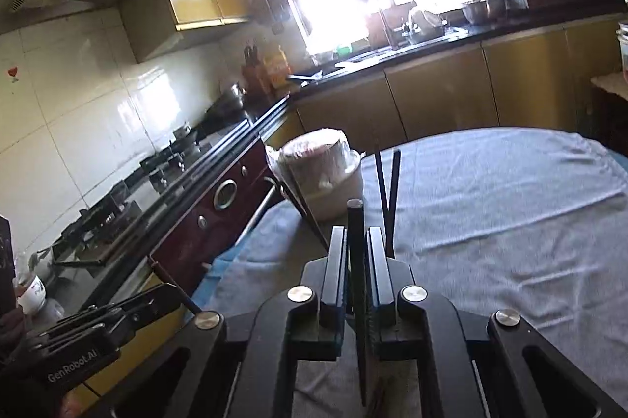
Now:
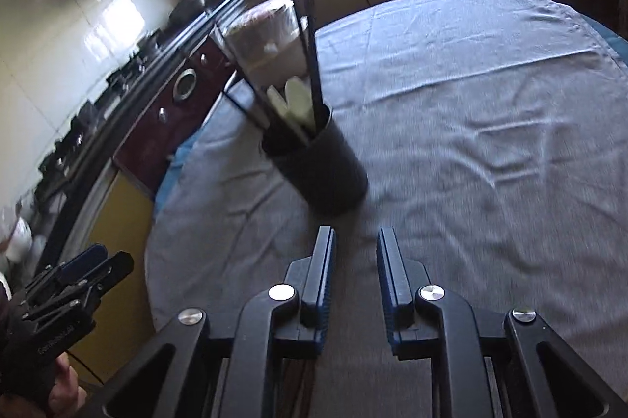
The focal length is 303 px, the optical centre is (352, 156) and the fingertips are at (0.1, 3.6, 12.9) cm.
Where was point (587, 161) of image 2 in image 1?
[614, 301]
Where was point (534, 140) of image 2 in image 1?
[570, 289]
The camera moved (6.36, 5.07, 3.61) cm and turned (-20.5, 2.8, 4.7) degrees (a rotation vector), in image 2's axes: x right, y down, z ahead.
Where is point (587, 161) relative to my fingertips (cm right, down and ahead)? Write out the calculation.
Match in image 1: (614, 301)
Lens distortion: too large to triangulate
Depth by eye ≈ 23.7 cm
Right of the camera ≈ 23.6 cm
Down from the camera ≈ 0.5 cm
From the fingertips = (right, down, depth) - fingertips = (23.6, 0.5, 23.7) - (0.1, 3.6, 12.9) = (23.5, -3.1, 10.8) cm
Is that point where the fingertips would close? no
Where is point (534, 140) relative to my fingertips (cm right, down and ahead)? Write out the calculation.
Match in image 1: (570, 289)
Lens distortion: too large to triangulate
Depth by eye ≈ 28.2 cm
Right of the camera ≈ 19.6 cm
Down from the camera ≈ -1.7 cm
From the fingertips = (right, down, depth) - fingertips = (19.6, -1.7, 28.2) - (0.1, 3.6, 12.9) = (19.5, -5.3, 15.3) cm
Is that point where the fingertips would close? no
